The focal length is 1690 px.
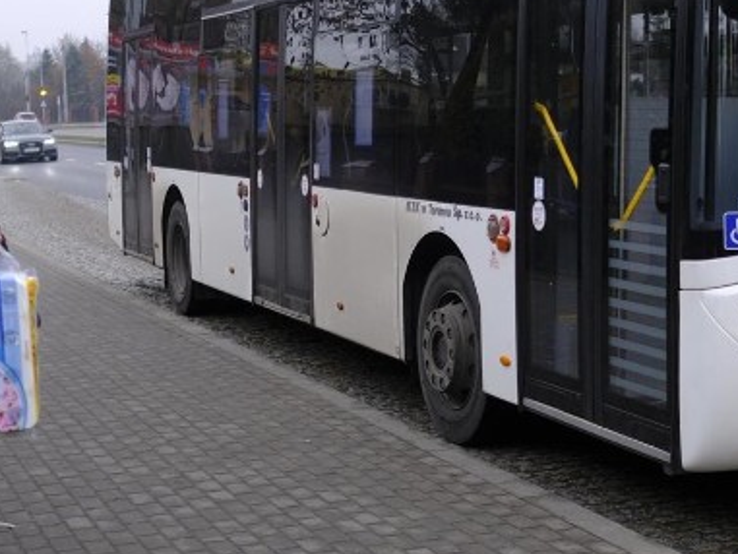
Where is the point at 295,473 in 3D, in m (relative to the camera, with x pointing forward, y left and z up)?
(8.30, 0.36, -0.96)

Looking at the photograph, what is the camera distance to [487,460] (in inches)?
341

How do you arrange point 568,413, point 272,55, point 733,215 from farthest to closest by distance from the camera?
point 272,55 > point 568,413 > point 733,215

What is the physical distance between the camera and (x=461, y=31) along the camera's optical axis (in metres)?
8.79

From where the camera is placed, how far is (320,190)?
434 inches

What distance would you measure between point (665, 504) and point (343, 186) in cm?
366

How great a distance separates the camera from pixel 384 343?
10003 mm

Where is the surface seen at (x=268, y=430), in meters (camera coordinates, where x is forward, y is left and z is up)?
(9.42, 0.55, -0.85)

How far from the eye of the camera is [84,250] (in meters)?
22.7

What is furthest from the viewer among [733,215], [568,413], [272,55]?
[272,55]

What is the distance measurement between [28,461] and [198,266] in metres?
5.67

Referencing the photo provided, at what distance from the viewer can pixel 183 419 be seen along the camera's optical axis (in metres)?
9.81

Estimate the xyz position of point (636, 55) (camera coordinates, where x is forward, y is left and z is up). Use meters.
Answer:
(6.98, -1.11, 0.92)

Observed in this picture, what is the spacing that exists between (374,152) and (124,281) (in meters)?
8.79

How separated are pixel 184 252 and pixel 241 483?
7.08m

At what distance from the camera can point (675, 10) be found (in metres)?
6.57

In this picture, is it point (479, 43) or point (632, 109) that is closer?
point (632, 109)

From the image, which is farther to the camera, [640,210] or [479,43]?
[479,43]

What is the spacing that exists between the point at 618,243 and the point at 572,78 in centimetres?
88

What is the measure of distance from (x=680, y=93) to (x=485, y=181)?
214cm

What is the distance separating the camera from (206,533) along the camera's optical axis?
23.5 ft

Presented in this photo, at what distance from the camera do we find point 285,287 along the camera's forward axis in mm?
11929

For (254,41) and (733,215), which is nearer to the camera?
(733,215)
